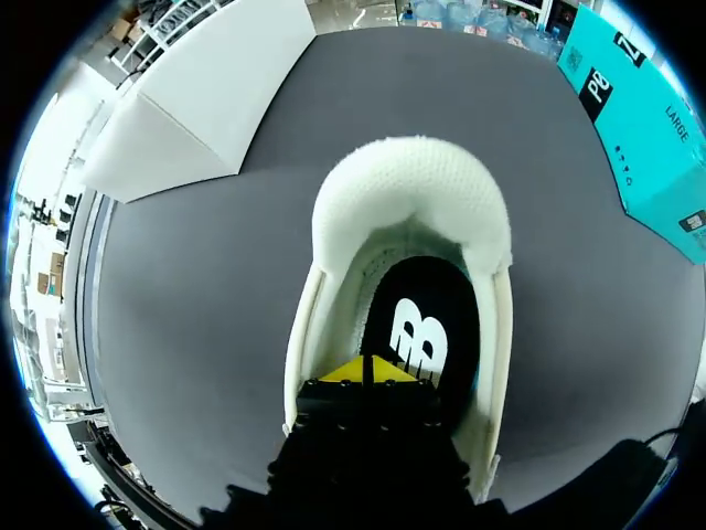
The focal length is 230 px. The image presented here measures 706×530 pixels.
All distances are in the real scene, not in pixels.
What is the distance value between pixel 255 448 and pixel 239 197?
0.772 ft

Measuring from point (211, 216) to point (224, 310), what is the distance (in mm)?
95

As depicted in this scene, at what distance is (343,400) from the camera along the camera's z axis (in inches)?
2.70

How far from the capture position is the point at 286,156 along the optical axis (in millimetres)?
181

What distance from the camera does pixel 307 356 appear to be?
79 millimetres

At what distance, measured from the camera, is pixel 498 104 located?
16.0 cm

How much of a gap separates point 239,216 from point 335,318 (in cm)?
14.9

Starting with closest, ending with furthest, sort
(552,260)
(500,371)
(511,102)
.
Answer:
(500,371), (552,260), (511,102)

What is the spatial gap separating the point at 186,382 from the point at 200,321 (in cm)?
7.8

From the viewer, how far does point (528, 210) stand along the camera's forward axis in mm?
144

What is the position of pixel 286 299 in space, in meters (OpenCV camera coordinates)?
(-0.061, 0.021, 0.162)

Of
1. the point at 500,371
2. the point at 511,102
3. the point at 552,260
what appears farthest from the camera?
the point at 511,102

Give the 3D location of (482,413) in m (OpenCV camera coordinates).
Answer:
(0.041, 0.052, 0.066)

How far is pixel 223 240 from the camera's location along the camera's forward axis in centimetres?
18.0

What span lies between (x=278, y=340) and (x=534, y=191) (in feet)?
0.765

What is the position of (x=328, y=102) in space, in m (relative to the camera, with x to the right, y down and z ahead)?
(-0.042, -0.171, 0.186)

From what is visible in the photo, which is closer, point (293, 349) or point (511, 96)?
point (293, 349)

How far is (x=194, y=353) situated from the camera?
16.9cm

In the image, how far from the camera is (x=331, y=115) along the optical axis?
0.182m

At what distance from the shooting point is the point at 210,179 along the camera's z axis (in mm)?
196

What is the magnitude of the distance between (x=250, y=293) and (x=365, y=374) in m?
0.124

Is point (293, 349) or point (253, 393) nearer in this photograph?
point (293, 349)

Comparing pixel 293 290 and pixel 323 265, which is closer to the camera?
pixel 323 265
